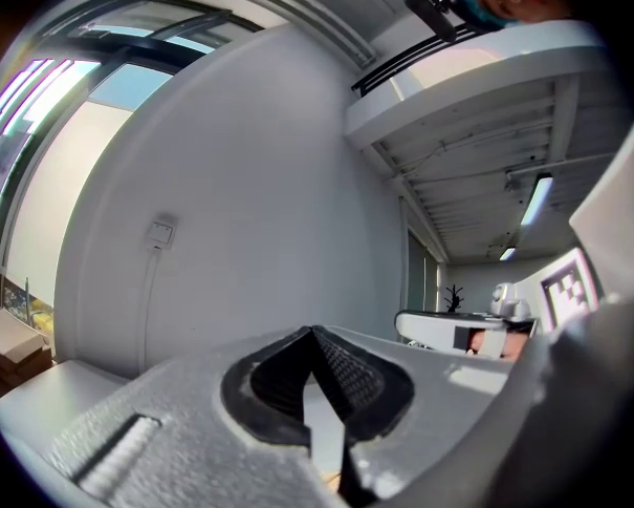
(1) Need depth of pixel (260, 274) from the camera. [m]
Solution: 0.624 meters
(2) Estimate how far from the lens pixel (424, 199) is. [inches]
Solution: 81.3 inches
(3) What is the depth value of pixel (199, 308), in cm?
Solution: 46.1 centimeters
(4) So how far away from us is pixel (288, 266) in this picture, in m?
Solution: 0.716 meters
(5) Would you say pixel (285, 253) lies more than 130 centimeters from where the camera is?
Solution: no
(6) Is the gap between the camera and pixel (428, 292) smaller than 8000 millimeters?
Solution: yes
